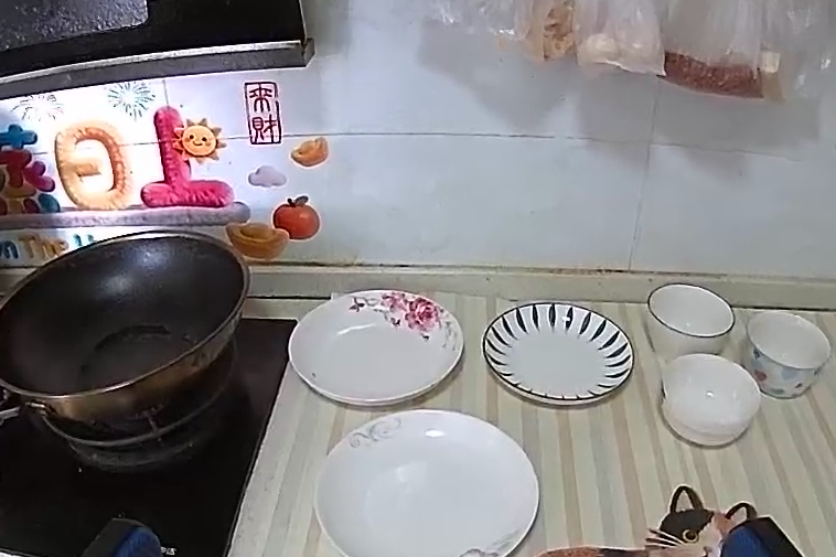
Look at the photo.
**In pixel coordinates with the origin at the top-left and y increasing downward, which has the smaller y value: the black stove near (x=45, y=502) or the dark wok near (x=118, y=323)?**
the dark wok

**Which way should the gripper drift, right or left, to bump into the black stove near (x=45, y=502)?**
left

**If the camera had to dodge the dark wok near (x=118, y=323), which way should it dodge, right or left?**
right

